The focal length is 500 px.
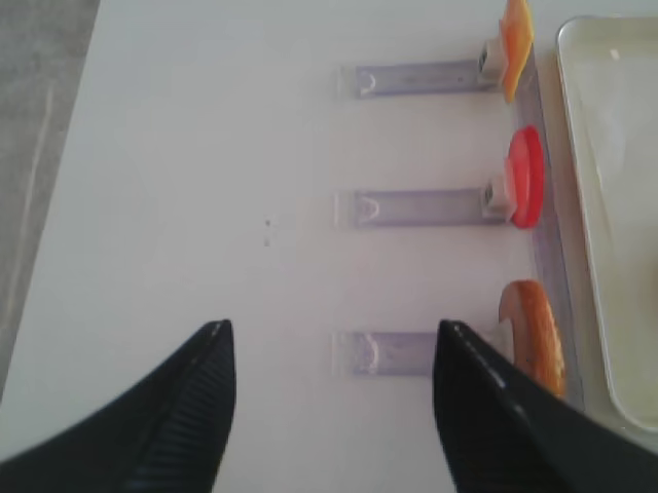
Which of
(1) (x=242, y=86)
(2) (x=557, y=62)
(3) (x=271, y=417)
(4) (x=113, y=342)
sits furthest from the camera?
(1) (x=242, y=86)

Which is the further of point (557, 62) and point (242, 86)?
point (242, 86)

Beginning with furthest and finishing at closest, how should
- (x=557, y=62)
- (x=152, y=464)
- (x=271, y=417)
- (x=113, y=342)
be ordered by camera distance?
(x=557, y=62)
(x=113, y=342)
(x=271, y=417)
(x=152, y=464)

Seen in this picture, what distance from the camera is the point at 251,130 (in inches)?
19.34

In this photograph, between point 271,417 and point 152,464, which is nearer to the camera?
point 152,464

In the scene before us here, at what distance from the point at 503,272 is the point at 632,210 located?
121 mm

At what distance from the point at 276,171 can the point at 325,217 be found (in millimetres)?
68

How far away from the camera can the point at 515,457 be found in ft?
0.256

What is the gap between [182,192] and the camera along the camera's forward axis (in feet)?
1.556

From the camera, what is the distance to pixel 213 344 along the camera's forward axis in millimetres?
98

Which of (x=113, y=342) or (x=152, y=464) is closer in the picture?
(x=152, y=464)

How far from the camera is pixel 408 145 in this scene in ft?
1.532

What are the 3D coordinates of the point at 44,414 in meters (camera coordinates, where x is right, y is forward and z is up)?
(-0.233, 0.415, -0.155)

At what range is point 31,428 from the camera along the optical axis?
41.2 centimetres

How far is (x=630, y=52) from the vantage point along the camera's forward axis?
47.4 cm

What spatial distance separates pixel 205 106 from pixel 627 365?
0.434 meters

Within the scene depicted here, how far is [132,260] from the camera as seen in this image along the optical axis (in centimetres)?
45.4

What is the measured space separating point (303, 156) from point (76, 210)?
221mm

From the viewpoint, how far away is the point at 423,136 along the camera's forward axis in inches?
18.46

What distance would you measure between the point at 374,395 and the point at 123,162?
321 millimetres

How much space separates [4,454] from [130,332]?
0.442ft

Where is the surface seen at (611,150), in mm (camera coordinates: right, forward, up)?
(245, 443, 65)

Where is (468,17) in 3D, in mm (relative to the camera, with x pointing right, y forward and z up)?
(138, 509, 207)
